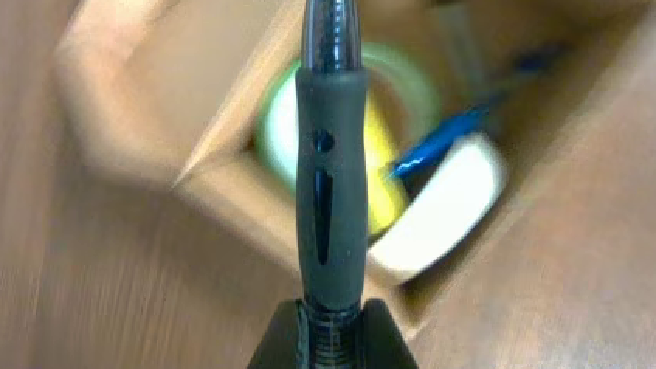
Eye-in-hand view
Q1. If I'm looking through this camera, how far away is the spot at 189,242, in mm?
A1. About 355 mm from the camera.

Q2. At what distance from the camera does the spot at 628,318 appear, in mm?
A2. Maybe 324 mm.

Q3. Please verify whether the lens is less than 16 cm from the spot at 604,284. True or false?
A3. False

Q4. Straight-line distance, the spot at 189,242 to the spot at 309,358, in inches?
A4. Roughly 11.1 in in a straight line.

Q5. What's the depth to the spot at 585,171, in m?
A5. About 0.312 m from the camera.

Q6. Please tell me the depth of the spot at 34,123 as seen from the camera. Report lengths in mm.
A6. Its depth is about 355 mm.

